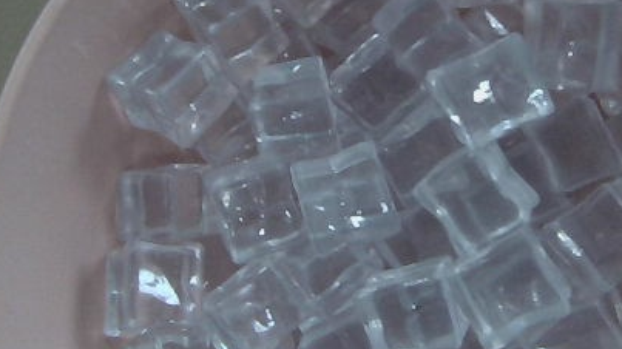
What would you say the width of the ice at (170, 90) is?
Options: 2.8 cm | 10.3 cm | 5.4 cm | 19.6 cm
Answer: 2.8 cm
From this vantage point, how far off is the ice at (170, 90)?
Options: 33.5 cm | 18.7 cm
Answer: 18.7 cm
